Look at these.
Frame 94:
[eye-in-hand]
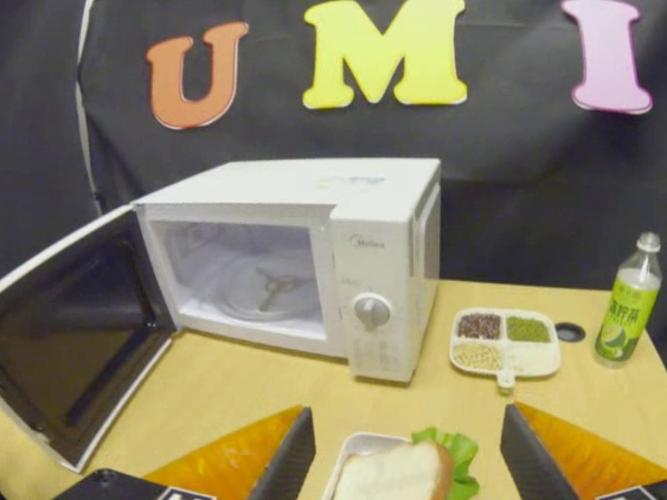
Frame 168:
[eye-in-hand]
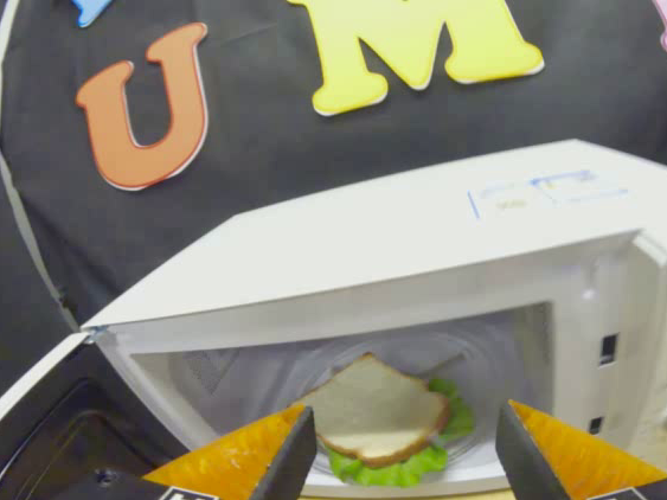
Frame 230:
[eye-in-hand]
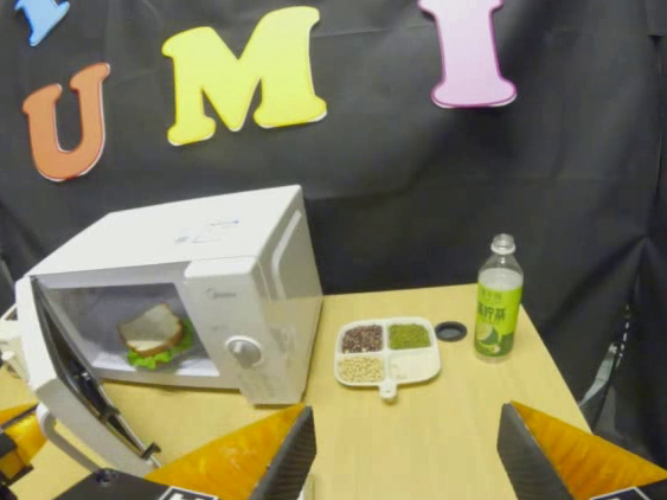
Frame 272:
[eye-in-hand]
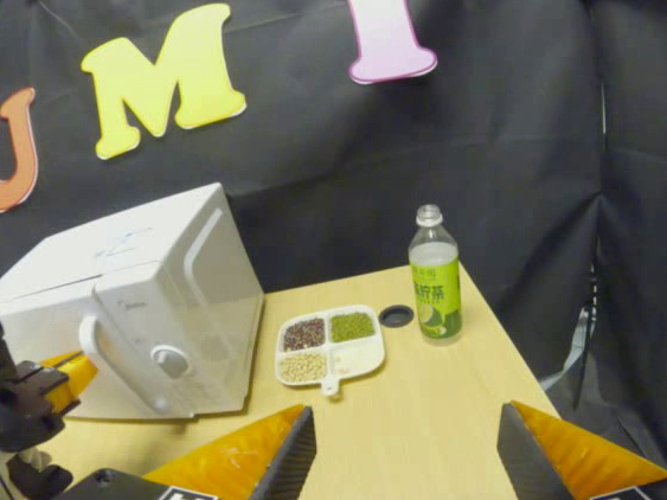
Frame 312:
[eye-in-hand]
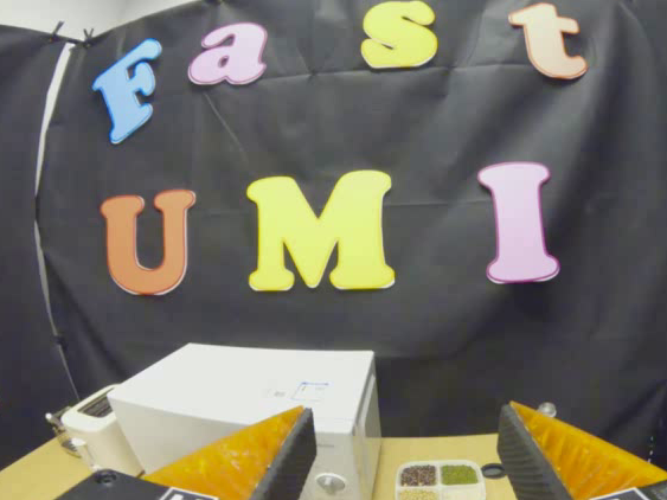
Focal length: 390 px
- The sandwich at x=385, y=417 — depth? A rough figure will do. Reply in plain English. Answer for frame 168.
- I'd say 28cm.
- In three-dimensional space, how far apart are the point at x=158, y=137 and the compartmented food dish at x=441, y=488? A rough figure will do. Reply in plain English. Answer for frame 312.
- About 111cm apart.
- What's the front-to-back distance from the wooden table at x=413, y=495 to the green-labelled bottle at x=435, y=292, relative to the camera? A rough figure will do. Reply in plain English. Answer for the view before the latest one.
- The gap is 15cm.
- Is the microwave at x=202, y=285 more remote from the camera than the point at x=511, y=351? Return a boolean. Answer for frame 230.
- false
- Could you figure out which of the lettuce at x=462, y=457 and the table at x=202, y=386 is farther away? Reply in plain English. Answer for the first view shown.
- That's the table.
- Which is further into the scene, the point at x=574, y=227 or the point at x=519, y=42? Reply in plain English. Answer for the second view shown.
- It would be the point at x=519, y=42.
